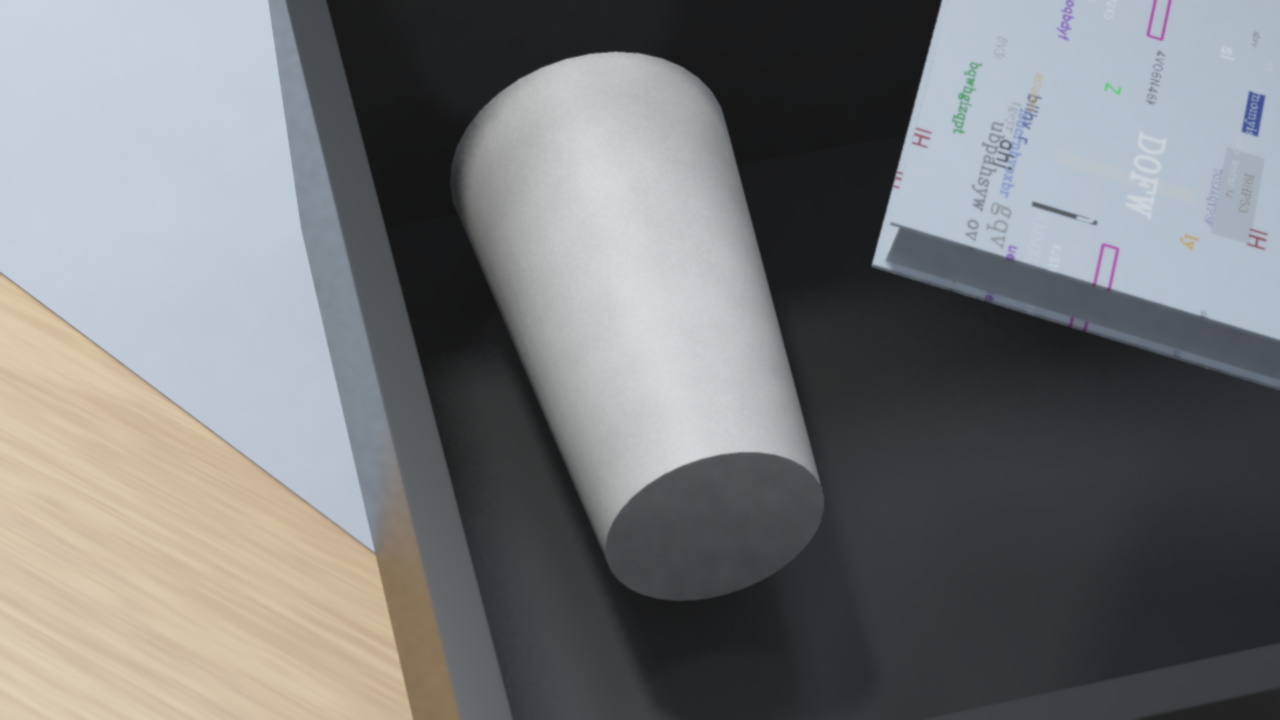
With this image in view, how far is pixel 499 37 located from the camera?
59.6cm

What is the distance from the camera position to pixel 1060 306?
477 mm

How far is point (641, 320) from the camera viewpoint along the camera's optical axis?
52.9 centimetres

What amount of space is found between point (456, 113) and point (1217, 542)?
201mm

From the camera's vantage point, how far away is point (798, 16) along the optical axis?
61.4cm

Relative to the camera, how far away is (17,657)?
1.803 feet

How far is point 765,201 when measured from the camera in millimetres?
636

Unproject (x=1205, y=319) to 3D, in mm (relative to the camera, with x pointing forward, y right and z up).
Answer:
(465, 102, 7)

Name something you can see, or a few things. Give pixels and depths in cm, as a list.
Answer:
- cup (643, 318): 52.9 cm

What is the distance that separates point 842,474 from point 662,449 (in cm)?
7.8

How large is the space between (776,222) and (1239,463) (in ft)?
0.417

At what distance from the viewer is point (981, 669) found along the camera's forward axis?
54.1 cm

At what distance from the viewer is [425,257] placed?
62.4 cm

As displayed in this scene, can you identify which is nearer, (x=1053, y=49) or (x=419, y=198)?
(x=1053, y=49)

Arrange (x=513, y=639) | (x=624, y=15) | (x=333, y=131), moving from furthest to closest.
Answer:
(x=624, y=15) > (x=513, y=639) > (x=333, y=131)

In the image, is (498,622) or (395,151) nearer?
(498,622)

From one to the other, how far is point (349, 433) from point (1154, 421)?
0.182m

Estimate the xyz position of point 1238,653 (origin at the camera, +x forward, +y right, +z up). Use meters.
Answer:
(0.400, 0.093, -0.045)
